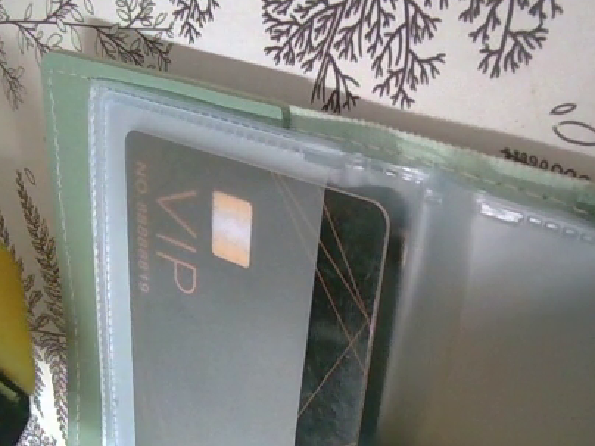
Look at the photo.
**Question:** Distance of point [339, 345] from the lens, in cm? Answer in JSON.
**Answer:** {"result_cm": 9.1}

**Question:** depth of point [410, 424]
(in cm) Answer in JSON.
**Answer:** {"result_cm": 8.6}

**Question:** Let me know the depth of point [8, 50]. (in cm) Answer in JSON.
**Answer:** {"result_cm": 14.5}

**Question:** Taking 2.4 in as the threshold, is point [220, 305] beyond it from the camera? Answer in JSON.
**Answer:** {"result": true}

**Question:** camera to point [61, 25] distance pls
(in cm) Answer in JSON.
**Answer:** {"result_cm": 12.9}

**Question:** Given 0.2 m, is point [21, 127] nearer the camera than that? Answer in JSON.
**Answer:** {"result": true}

